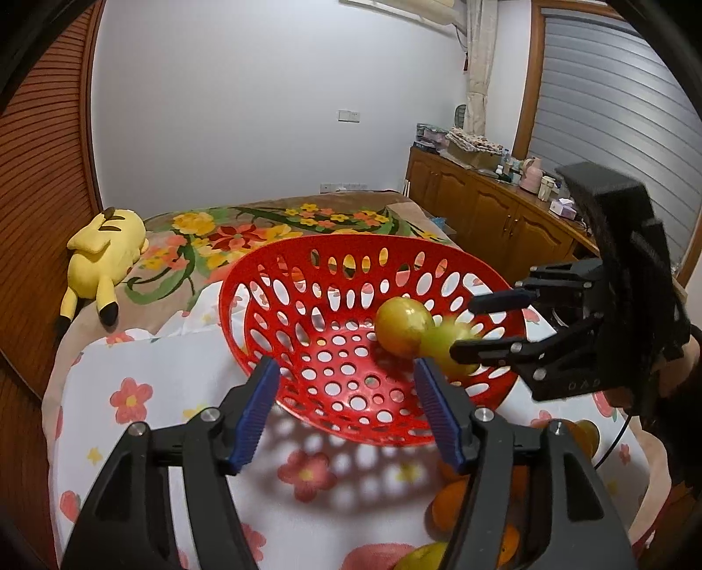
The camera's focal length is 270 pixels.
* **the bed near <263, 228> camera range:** 1.0 m.
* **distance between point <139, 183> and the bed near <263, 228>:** 1.3 m.
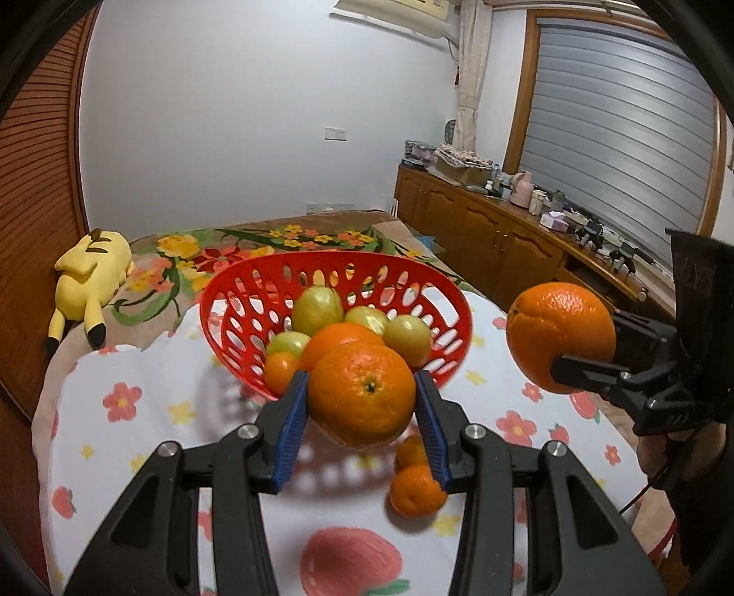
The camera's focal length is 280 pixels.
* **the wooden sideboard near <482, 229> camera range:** 1.5 m.
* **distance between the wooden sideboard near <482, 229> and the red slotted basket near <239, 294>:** 1.6 m.
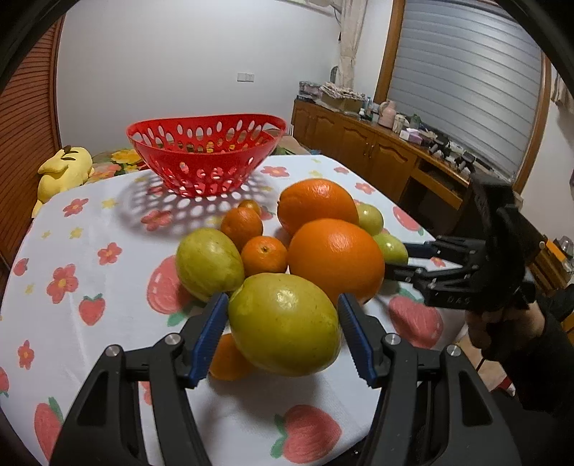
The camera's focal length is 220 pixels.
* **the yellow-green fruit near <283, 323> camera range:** 0.1 m.
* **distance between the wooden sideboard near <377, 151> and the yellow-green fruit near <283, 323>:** 1.6 m.
